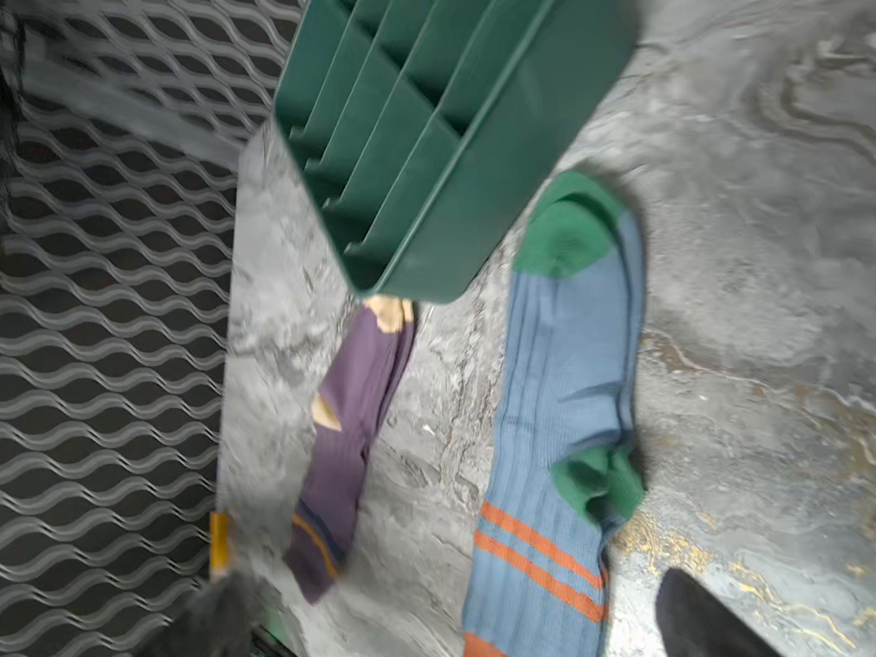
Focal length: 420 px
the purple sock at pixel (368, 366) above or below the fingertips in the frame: Above.
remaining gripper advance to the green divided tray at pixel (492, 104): 18.9 cm.
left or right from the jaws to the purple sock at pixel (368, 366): Left.
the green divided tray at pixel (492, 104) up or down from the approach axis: Up.
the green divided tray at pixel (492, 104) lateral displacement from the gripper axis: 2.1 cm right.
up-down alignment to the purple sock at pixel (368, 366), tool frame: 9.5 cm down.
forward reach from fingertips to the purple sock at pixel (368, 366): 29.2 cm.
